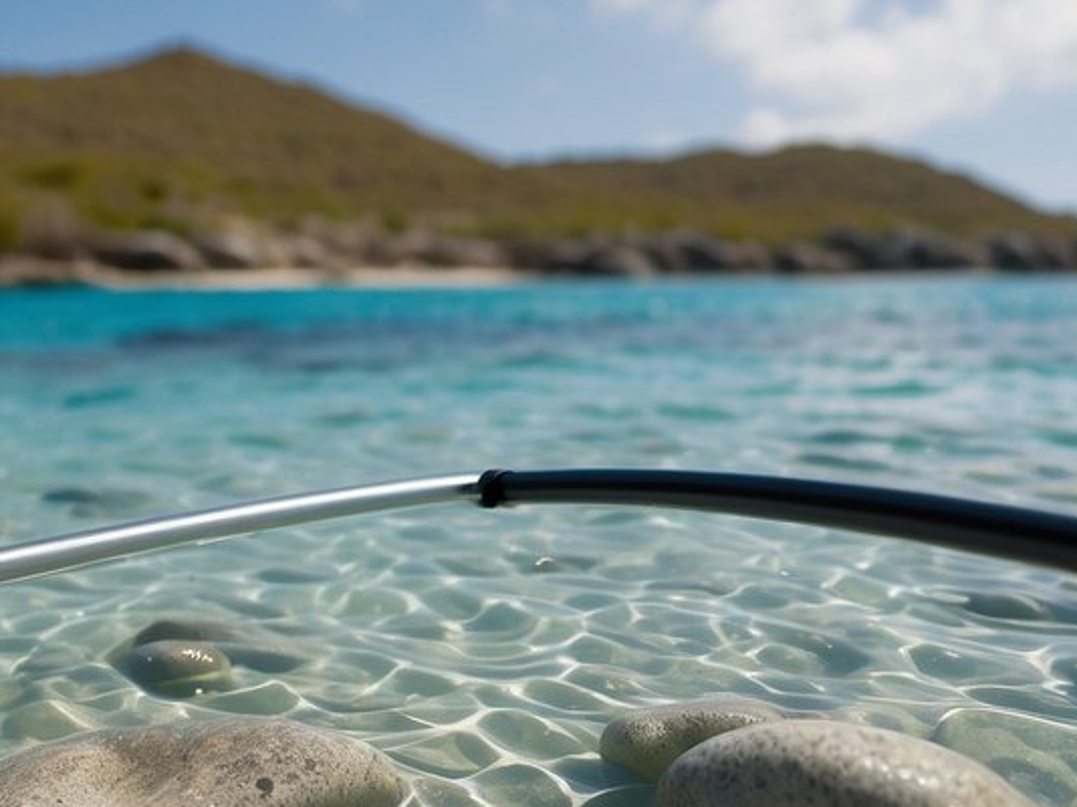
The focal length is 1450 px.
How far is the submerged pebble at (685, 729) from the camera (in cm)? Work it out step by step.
Endpoints: (599, 754), (781, 716)
True size: about 6.4 cm
Size in pixels = sqrt((781 - 599)^2 + (754 - 716)^2) = 186 px
Depth = focal length * true size / size in pixels = 1450 * 6.4 / 186 = 49.9 cm
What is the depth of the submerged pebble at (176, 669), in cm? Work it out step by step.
Endpoints: (120, 664), (231, 668)
True size: about 4.7 cm
Size in pixels = sqrt((231 - 120)^2 + (668 - 664)^2) = 111 px
Depth = focal length * true size / size in pixels = 1450 * 4.7 / 111 = 61.4 cm
